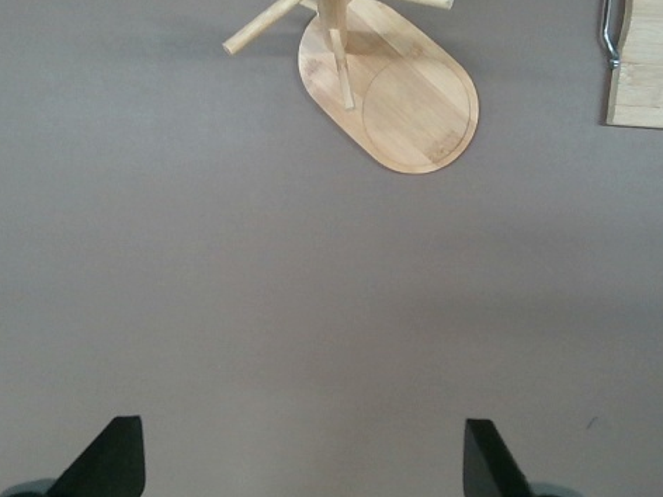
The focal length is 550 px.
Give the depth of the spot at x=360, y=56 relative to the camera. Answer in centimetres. about 59.1cm
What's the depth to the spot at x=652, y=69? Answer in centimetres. about 57.9cm
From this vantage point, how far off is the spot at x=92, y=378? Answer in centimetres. about 66.5cm
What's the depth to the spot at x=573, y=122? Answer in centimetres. about 60.5cm
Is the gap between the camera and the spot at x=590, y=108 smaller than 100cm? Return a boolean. true
